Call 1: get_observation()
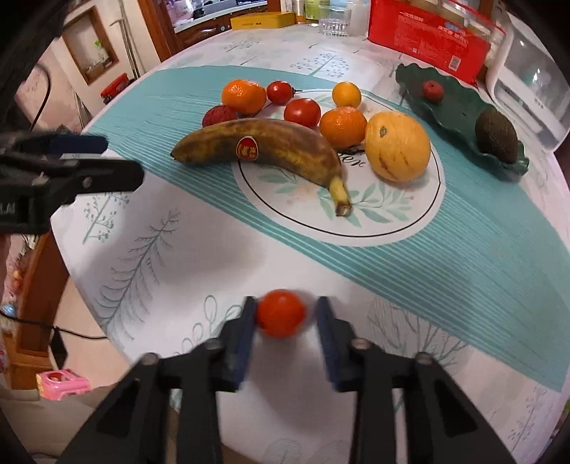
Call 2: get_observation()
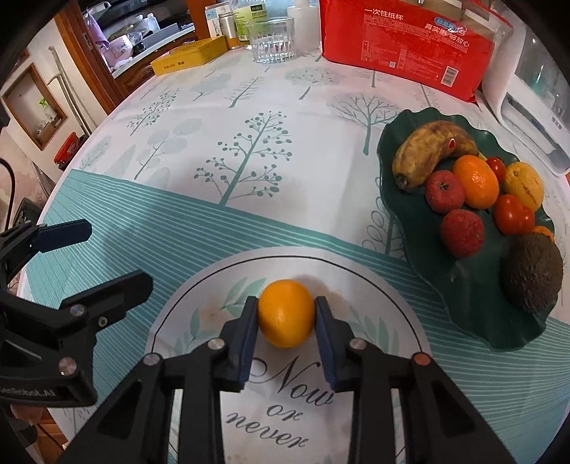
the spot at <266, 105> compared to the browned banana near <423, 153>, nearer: the browned banana near <423, 153>
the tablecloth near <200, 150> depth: 194 mm
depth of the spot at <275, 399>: 108 mm
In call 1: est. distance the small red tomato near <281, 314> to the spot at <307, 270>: 42 mm
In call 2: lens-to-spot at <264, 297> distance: 109 mm
